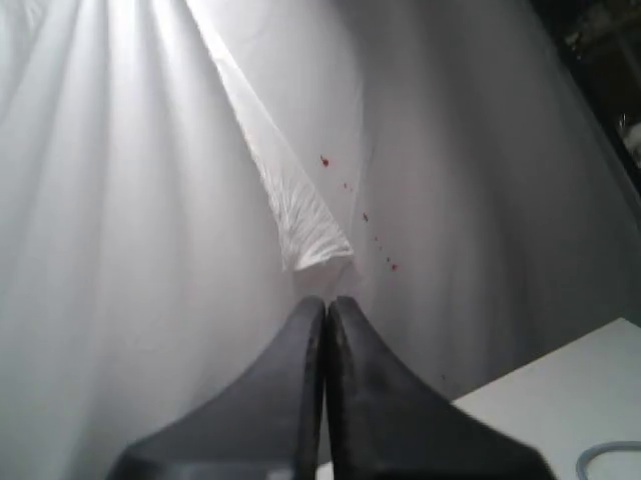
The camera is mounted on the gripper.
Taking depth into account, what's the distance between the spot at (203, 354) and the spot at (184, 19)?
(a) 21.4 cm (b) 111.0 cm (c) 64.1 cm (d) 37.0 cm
(c) 64.1 cm

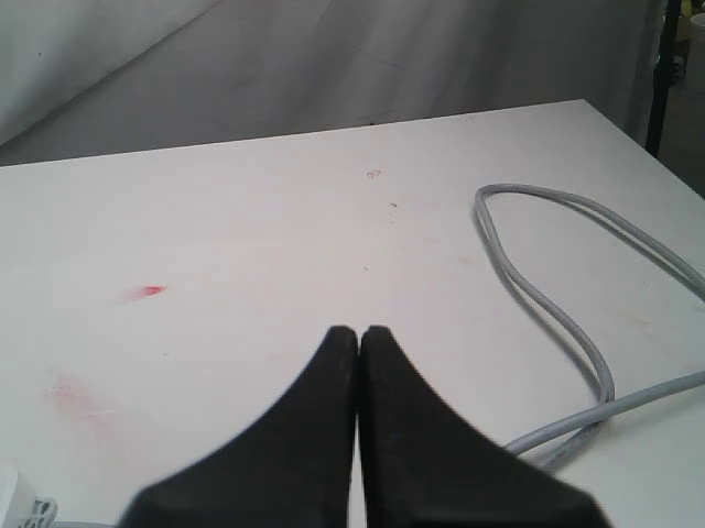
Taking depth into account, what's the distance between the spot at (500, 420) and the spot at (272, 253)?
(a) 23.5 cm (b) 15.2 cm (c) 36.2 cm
(a) 23.5 cm

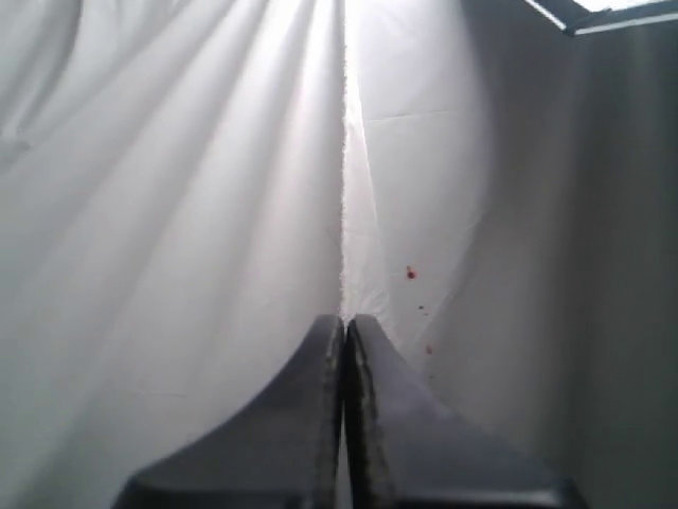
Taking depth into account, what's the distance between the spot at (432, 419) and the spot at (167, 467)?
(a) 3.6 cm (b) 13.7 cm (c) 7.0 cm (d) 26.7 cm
(a) 3.6 cm

